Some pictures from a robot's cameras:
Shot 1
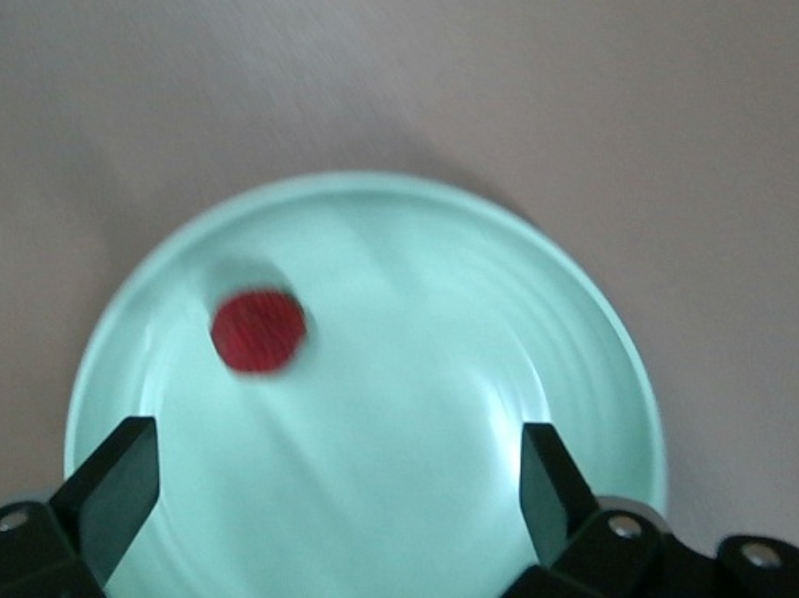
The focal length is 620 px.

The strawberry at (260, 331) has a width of 30 mm.
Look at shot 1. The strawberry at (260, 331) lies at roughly 199 mm from the camera.
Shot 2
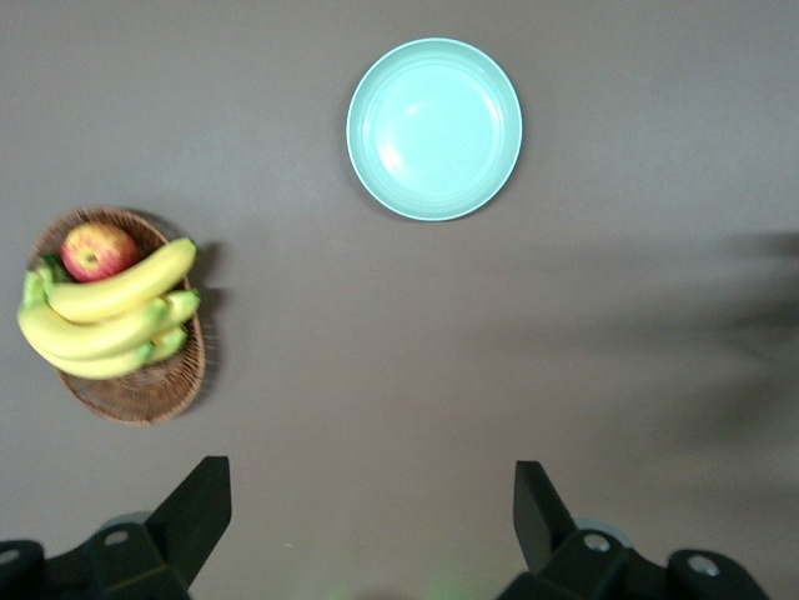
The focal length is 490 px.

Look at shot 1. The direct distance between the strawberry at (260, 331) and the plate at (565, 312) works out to 103 mm.
